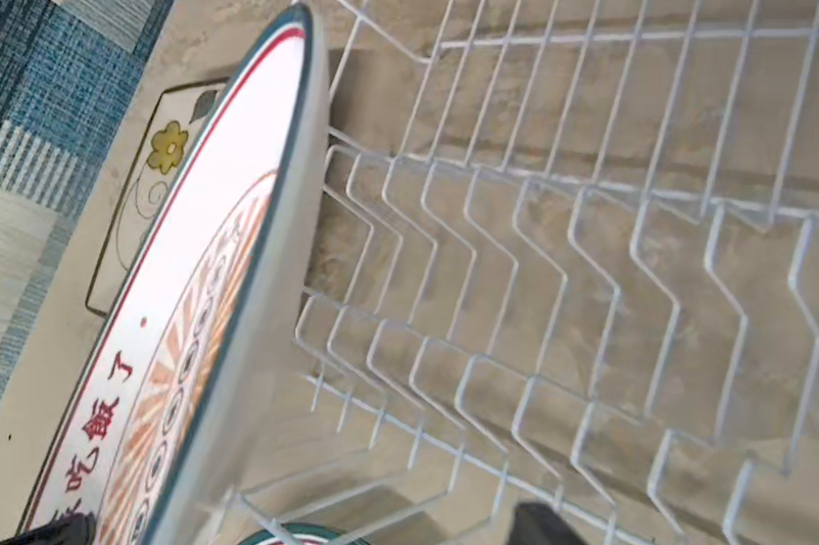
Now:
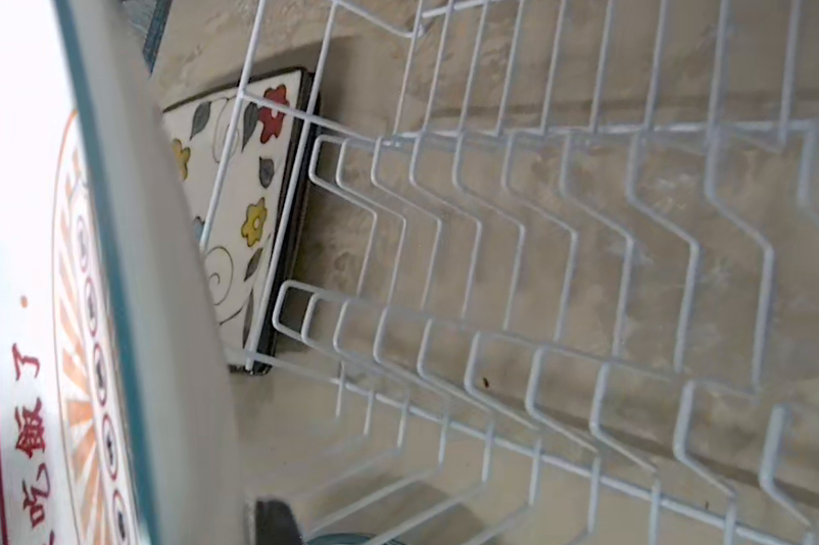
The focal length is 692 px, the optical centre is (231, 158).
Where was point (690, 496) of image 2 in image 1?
[642, 530]
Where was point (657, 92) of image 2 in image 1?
[659, 158]
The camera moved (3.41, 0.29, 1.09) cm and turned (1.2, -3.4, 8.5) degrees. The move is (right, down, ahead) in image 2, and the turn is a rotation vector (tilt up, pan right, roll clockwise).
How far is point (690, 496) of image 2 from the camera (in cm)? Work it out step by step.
In image 1: (642, 530)
Lens distortion: small, but non-square pixels can throw off triangulation
Estimated depth ≈ 28.2 cm
